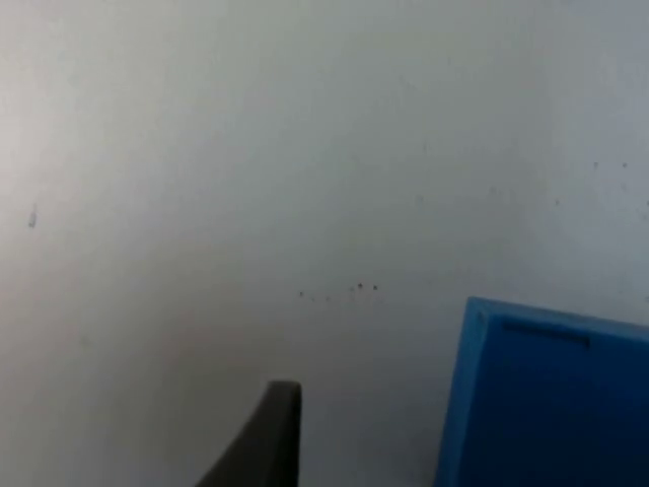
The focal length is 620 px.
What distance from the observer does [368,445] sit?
161 millimetres

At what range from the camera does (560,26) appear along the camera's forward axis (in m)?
0.157

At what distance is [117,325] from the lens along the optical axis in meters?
0.175

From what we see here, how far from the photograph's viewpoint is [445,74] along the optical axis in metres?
0.161

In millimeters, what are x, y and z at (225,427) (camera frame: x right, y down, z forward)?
(-26, 45, 168)

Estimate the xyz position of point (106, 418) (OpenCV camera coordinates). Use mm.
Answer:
(-61, 44, 174)

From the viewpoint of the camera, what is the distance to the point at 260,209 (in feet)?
0.554

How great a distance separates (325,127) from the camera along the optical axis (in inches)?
6.55

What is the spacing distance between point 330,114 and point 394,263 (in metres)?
0.044

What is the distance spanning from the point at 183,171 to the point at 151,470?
0.083 metres

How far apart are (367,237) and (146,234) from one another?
6.2cm

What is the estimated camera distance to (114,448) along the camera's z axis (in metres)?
0.174

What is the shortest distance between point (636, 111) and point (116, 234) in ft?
0.460

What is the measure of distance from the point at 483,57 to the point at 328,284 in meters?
0.071

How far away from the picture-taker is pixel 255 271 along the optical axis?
0.168 metres

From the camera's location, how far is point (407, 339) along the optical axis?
0.525 ft

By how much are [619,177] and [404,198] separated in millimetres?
52

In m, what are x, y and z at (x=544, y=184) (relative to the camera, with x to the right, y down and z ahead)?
(0.055, -0.019, 0.156)
